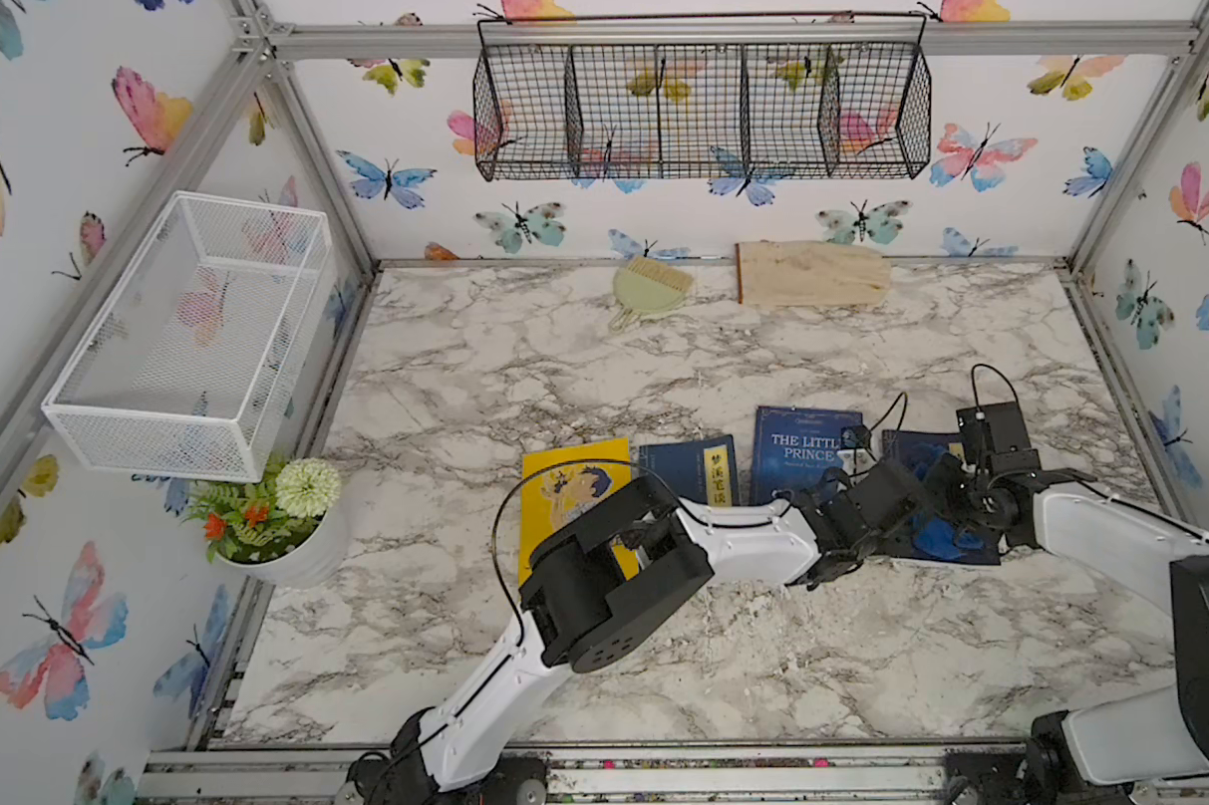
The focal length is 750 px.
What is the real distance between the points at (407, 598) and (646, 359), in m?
0.45
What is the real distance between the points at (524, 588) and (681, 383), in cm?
53.8
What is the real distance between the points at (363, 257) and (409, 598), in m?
0.59
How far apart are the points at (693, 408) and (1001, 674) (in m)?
0.49
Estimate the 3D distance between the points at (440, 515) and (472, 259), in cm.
48.9
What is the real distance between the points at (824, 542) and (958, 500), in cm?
21.4
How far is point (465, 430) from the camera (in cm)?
103.6
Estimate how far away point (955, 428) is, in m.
1.03
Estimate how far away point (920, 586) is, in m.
0.90
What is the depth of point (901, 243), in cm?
124.9
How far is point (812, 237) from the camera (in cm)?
124.4
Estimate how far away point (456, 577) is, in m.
0.90
